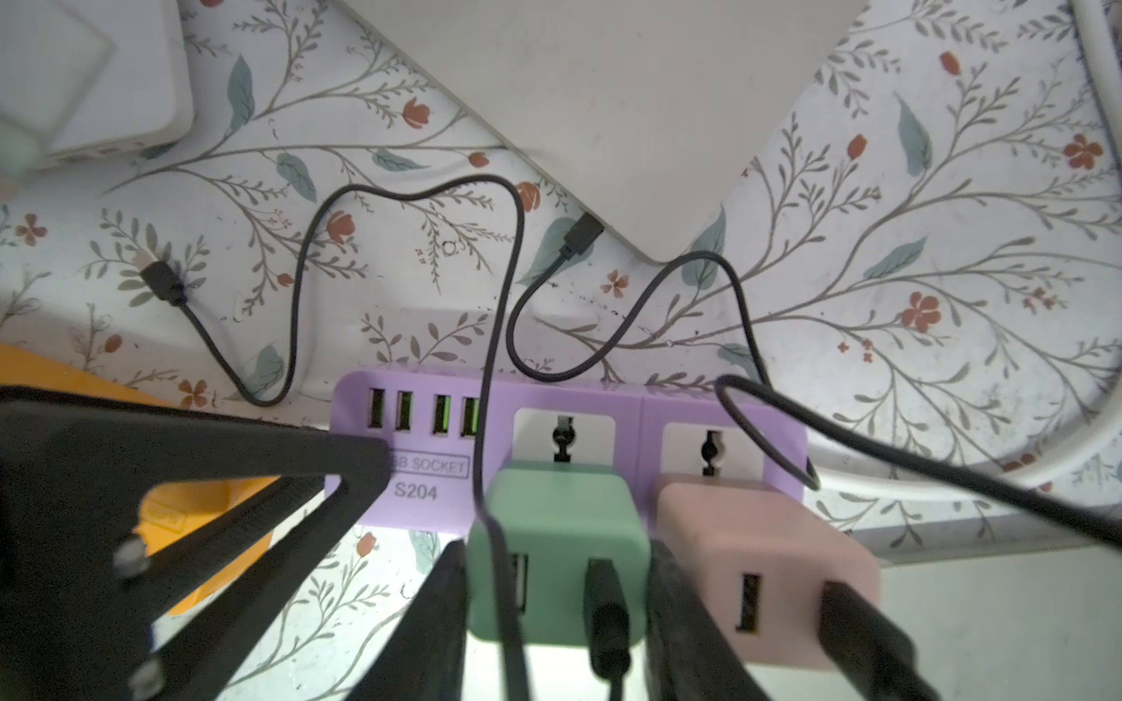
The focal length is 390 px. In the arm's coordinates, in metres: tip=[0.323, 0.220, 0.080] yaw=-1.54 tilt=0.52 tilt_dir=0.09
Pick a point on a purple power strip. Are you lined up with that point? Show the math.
Purple power strip: pixel (426, 500)
Going straight down, the gripper lands at: (558, 567)
Error right in the picture ≈ -0.045 m
Error up in the picture ≈ 0.004 m
Picture right, in the arm's axes = (cos(yaw), sin(yaw)) = (cos(-1.54), sin(-1.54)) = (0.031, -1.000)
Picture up, in the arm's axes = (-sin(yaw), cos(yaw)) = (1.000, 0.031)
Move = error right · picture right + error up · picture up = -0.045 · (0.031, -1.000) + 0.004 · (1.000, 0.031) = (0.003, 0.045) m
New position = tip + move = (0.323, 0.220) + (0.003, 0.045) = (0.326, 0.265) m
Length of the move = √(0.003² + 0.045²) = 0.045 m
Lined up (within 0.02 m)? 0.045 ≥ 0.02, so no
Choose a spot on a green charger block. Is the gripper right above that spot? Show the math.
Green charger block: pixel (567, 514)
Going straight down, the gripper lands at: (558, 567)
Error right in the picture ≈ 0.001 m
Error up in the picture ≈ 0.015 m
Picture right, in the arm's axes = (cos(yaw), sin(yaw)) = (cos(-1.54), sin(-1.54)) = (0.031, -1.000)
Picture up, in the arm's axes = (-sin(yaw), cos(yaw)) = (1.000, 0.031)
Move = error right · picture right + error up · picture up = 0.001 · (0.031, -1.000) + 0.015 · (1.000, 0.031) = (0.015, -0.001) m
New position = tip + move = (0.323, 0.220) + (0.015, -0.001) = (0.338, 0.219) m
Length of the move = √(0.015² + (-0.001)²) = 0.015 m
Lined up (within 0.02 m)? 0.015 < 0.02, so yes
